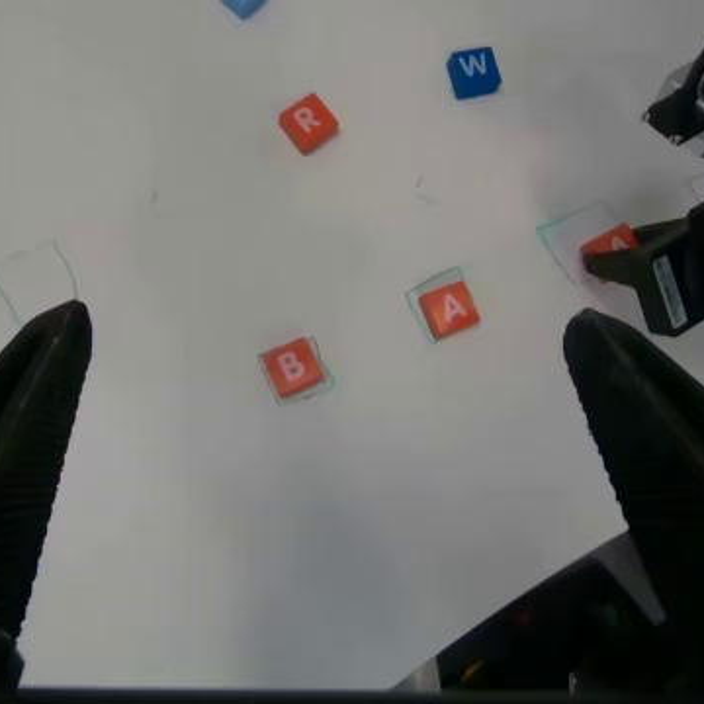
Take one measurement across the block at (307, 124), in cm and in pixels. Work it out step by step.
Real span ~ 3.2 cm
Opposite edges: (289, 138), (327, 110)
Span in pixels = sqrt((327 - 289)**2 + (138 - 110)**2) = 47 px
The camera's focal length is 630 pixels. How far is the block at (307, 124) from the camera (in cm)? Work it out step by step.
Distance from the camera = focal length * real span / span in pixels = 630 * 3.2 / 47 = 42.9 cm
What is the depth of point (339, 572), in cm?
39.7
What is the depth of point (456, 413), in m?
0.419
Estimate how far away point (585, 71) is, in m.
0.469
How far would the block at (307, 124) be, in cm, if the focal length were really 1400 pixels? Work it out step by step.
Distance from the camera = focal length * real span / span in pixels = 1400 * 3.2 / 47 = 95.3 cm
